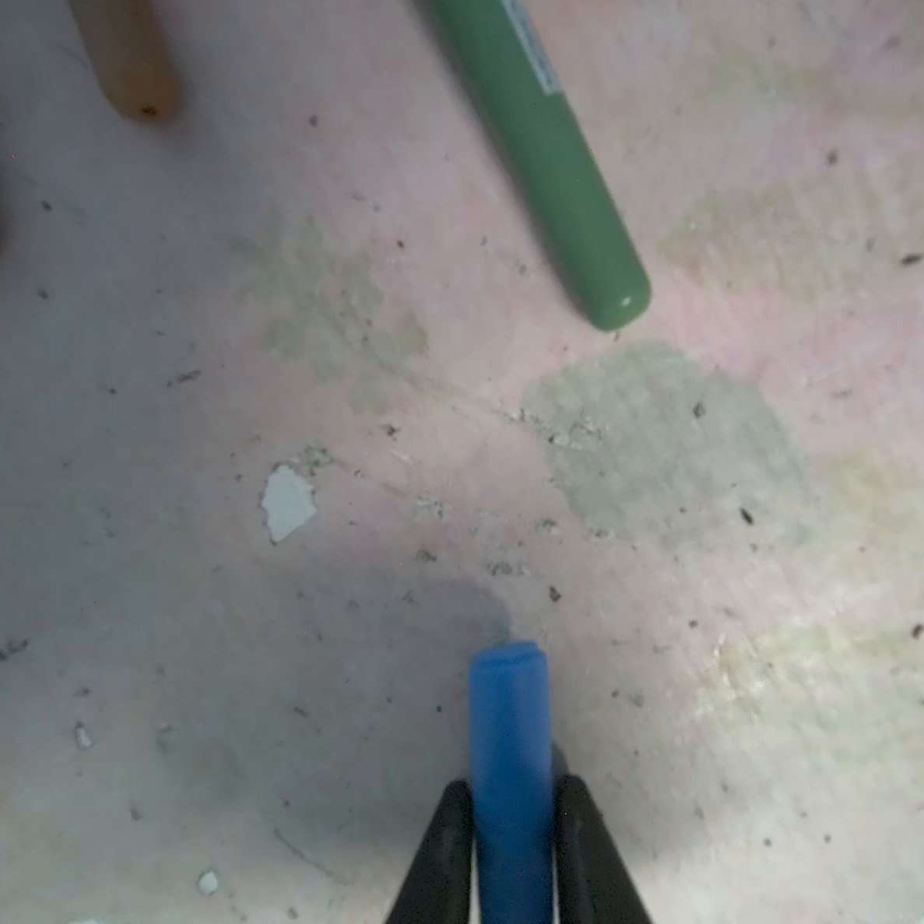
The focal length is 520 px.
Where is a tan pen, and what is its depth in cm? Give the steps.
Location: (121, 40)
Endpoints: (93, 63), (163, 37)
Apparent size = √((163 - 93)² + (63 - 37)²) = 75 px
Physical size ≈ 1.1 cm
Depth = focal length × physical size / apparent size = 520 × 1.1 / 75 = 7.6 cm
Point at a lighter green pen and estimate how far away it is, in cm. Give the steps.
Location: (485, 23)
Endpoints: (507, 166), (580, 132)
Apparent size = √((580 - 507)² + (166 - 132)²) = 81 px
Physical size ≈ 1.2 cm
Depth = focal length × physical size / apparent size = 520 × 1.2 / 81 = 7.7 cm
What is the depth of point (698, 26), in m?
0.08
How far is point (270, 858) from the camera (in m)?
0.10
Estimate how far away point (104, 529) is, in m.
0.09
